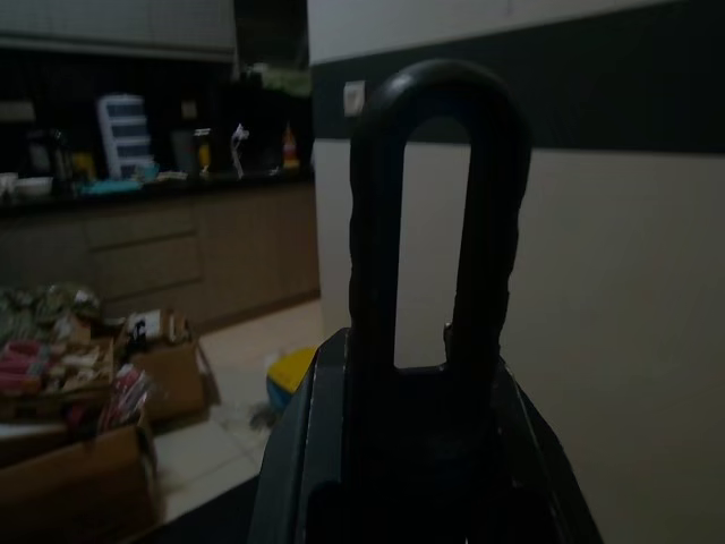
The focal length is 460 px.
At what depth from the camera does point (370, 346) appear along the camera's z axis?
7.0cm

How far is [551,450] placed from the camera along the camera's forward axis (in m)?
0.071

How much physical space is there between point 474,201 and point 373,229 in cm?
1.6

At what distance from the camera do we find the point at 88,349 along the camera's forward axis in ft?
4.441

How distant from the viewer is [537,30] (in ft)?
2.823

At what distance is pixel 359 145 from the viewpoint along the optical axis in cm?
6.6

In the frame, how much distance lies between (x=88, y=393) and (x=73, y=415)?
0.060m

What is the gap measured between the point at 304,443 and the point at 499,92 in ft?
0.190

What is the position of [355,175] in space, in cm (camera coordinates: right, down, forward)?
(-0.1, -1.4, 6.7)

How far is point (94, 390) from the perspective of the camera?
1176 millimetres

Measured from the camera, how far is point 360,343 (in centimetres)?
7.1

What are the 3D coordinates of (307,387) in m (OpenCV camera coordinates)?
(-0.010, 0.020, 0.078)

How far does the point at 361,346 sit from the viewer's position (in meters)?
0.070

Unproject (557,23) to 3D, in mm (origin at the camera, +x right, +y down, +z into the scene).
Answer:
(348, -446, 833)

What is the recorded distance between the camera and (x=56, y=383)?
3.840 ft
